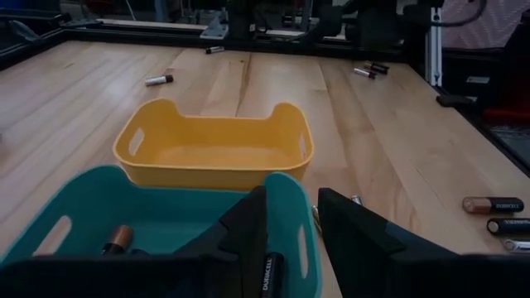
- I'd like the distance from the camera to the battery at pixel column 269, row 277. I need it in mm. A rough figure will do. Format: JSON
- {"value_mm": 173}
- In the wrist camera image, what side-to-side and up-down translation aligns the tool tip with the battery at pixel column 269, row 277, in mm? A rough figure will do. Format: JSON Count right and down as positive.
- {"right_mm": -9, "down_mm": 81}
